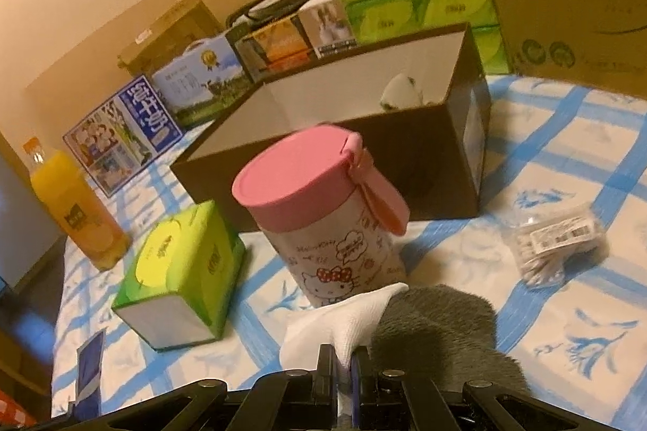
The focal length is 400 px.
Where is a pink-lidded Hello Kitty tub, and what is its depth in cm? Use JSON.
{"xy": [327, 233], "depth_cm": 26.3}
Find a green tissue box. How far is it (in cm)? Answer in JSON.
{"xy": [184, 275], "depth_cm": 34.1}
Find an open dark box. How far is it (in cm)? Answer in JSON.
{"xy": [412, 158], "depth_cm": 32.3}
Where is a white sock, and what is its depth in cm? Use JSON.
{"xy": [343, 323], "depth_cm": 15.7}
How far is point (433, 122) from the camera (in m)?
0.289
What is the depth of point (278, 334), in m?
0.349
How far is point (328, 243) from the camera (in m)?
0.268
